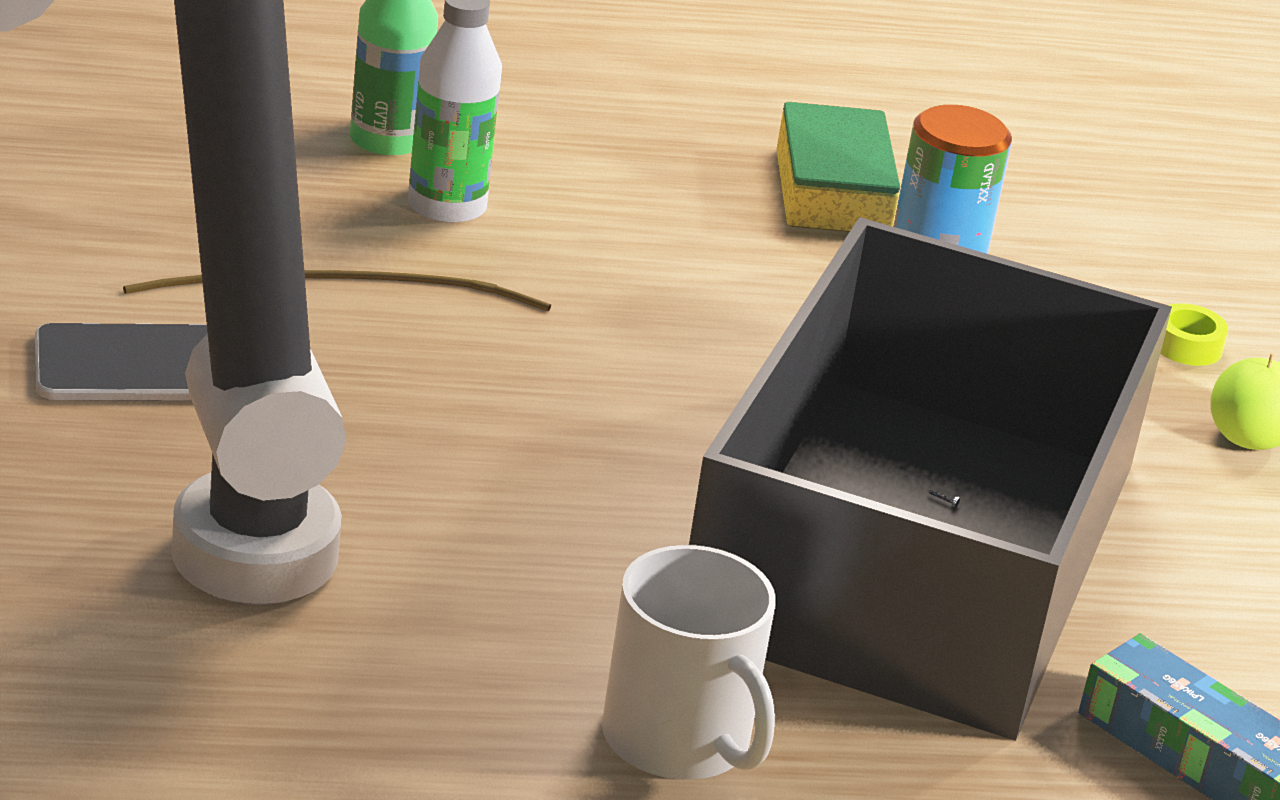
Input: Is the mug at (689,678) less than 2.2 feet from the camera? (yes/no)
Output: no
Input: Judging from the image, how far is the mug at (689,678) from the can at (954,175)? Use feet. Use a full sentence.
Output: The estimated distance from the can at (954,175) to the mug at (689,678) is 1.8 feet.
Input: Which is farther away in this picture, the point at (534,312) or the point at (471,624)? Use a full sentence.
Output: Out of the point at (534,312) and the point at (471,624), the one further from the camera is the point at (534,312).
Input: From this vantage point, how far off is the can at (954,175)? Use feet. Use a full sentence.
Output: Along the camera's viewing axis, the can at (954,175) is 6.5 feet out.
